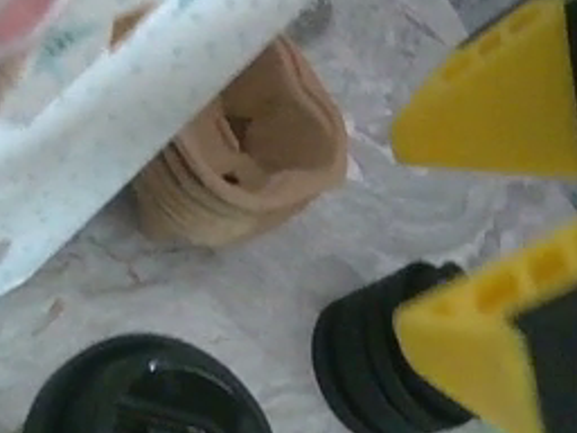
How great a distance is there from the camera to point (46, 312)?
39.1 centimetres

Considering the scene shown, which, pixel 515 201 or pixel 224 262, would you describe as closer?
pixel 224 262

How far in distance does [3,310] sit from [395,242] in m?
0.269

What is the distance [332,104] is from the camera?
453mm

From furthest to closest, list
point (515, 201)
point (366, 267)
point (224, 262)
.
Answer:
1. point (515, 201)
2. point (366, 267)
3. point (224, 262)

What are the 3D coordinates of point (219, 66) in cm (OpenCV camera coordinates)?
(-2.0, -4.3, 26.2)

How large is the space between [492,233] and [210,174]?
0.316 metres

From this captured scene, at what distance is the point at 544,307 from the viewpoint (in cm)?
17.3

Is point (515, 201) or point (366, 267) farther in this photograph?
point (515, 201)

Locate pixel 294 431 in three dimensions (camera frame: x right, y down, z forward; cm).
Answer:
(0.3, 11.1, 44.8)

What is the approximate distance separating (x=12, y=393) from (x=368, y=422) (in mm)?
190

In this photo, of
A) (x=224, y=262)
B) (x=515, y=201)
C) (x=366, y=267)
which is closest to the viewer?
(x=224, y=262)

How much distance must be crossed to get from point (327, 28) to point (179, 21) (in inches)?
16.94

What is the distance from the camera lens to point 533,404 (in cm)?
18.0

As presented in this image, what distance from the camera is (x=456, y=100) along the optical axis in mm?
278

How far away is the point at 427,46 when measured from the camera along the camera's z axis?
692 mm

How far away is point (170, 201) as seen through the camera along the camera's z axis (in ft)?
1.283

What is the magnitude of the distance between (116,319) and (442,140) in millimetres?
195

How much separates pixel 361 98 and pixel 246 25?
37.2 cm

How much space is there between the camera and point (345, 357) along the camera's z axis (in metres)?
0.460

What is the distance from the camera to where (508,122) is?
0.280m

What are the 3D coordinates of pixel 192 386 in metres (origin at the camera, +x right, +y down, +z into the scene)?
(-0.030, 0.053, 0.273)
